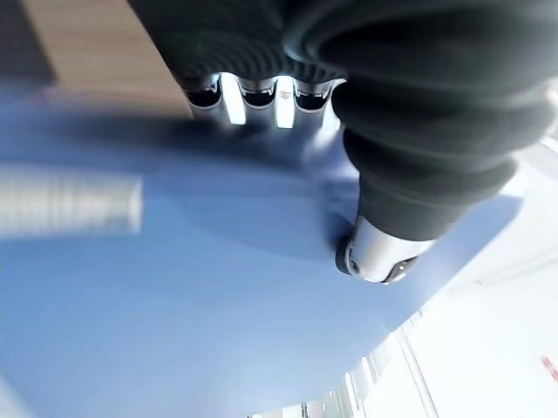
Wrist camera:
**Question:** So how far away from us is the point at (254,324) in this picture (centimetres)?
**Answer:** 15.9cm.

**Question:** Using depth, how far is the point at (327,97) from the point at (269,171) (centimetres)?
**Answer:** 4.8cm.

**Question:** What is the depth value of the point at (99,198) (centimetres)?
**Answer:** 8.9cm.

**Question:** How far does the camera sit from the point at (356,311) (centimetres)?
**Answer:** 17.3cm.

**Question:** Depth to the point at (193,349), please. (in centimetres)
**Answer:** 16.9cm.

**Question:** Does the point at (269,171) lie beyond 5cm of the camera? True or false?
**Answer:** True.

